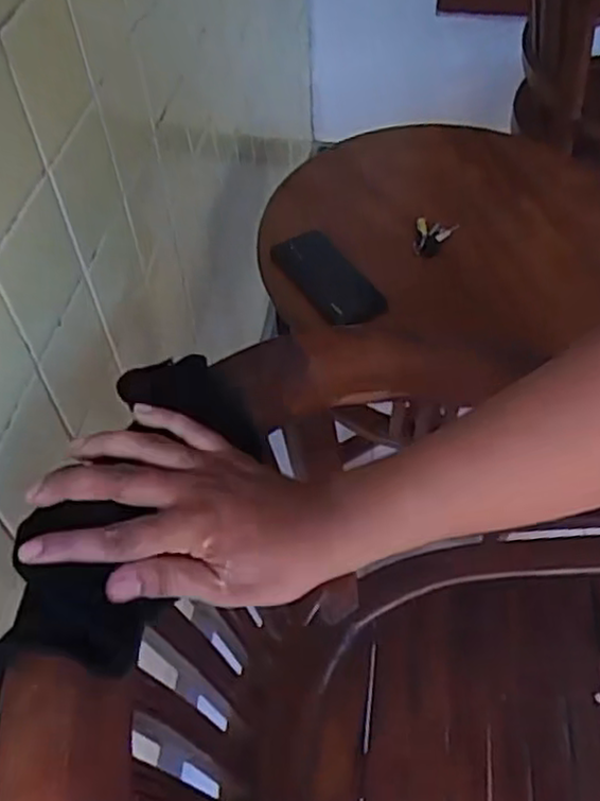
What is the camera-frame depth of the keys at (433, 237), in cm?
97.4
